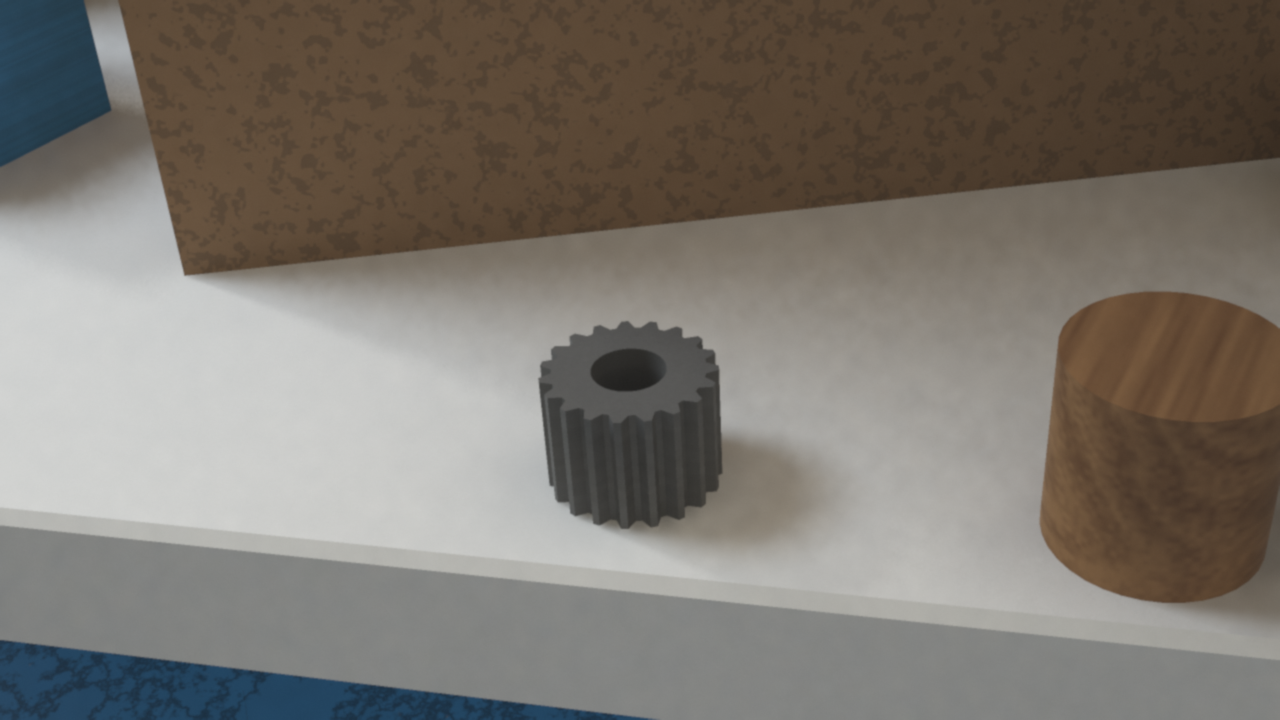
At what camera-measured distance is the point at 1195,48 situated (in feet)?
1.06

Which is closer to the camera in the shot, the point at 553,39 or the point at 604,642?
the point at 604,642

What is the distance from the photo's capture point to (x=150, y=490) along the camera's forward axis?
0.871ft

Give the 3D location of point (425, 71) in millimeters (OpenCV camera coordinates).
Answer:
(-40, -53, 305)

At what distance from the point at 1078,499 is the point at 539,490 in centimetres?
8.3

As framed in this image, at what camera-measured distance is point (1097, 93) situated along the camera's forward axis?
0.33 meters

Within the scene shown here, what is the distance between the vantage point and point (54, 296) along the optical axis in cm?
31.8

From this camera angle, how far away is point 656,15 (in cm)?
30.5

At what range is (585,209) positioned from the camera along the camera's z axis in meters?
0.33

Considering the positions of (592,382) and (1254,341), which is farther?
(592,382)

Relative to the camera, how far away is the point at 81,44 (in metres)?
0.38

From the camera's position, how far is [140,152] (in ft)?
1.21

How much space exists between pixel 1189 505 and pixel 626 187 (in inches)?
5.44

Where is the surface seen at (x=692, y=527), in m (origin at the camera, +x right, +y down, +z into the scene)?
(0.008, 0.025, 0.251)

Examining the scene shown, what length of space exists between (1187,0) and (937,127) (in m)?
0.05

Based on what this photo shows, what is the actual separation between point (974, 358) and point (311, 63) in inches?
5.14

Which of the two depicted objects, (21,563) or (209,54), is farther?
(209,54)

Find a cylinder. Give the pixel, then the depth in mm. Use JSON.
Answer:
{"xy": [1163, 445], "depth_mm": 217}
